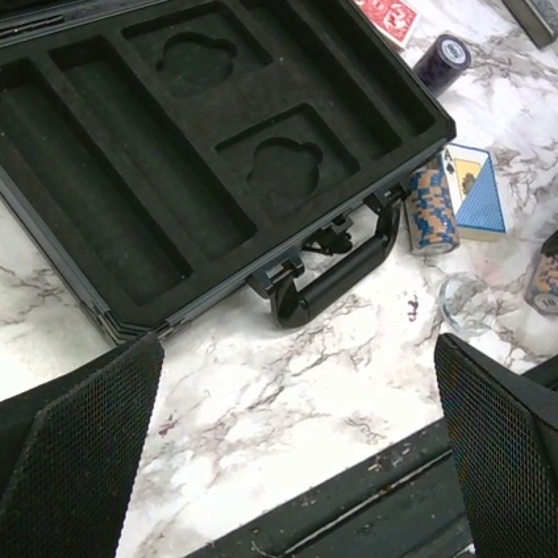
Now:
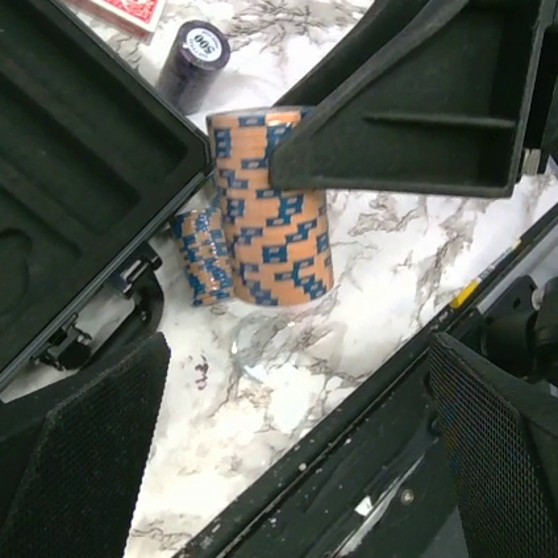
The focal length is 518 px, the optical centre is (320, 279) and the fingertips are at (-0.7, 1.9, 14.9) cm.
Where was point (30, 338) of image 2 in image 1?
[321, 214]
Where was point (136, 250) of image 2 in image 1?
[398, 176]
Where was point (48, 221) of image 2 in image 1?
[340, 140]
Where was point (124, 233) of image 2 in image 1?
[390, 162]
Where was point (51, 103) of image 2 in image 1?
[349, 66]
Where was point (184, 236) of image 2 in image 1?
[420, 188]
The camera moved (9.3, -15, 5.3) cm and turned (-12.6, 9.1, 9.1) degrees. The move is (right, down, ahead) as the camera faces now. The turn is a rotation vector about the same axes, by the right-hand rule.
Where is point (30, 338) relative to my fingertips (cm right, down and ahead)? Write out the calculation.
Match in image 1: (321, 214)
Lens distortion: small
Corrected for the turn = (321, 214) rotated by (12.6, -9.1, -9.1) degrees = (215, 99)
Disparity in y = 99 - 338 = -239 px
Pixels from centre = 99 - 279 = -180 px
Depth = (focal length * move down - pixels from centre * move ahead) / disparity = (518 * (-15) - (-180) * 5.3) / (-239) = (-7770 - (-954)) / (-239) = -6816 / (-239) = 28.5 cm
Right of the camera ≈ -16.1 cm
Down from the camera ≈ 3.3 cm
From the fingertips = (right, down, depth) - fingertips = (-16.1, 3.3, 28.5) - (-0.7, 1.9, 14.9) = (-15.4, 1.4, 13.6) cm
Would the fingertips close on that exact spot? no
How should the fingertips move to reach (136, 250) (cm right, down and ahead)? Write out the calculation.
Match in image 1: (398, 176)
Lens distortion: small
Corrected for the turn = (398, 176) rotated by (12.6, -9.1, -9.1) degrees = (290, 46)
Disparity in y = 46 - 250 = -204 px
Pixels from centre = 46 - 279 = -233 px
Depth = (focal length * move down - pixels from centre * move ahead) / disparity = (518 * (-15) - (-233) * 5.3) / (-204) = (-7770 - (-1234.9)) / (-204) = -6535.1 / (-204) = 32.0 cm
Right of the camera = (x - centre x) * depth / focal length = (136 - 320) * 32.0 / 518 = -11.4 cm
Down from the camera = (y - centre y) * depth / focal length = (250 - 279) * 32.0 / 518 = -1.8 cm
From the fingertips = (right, down, depth) - fingertips = (-11.4, -1.8, 32.0) - (-0.7, 1.9, 14.9) = (-10.7, -3.7, 17.1) cm
Would the fingertips close on that exact spot? no
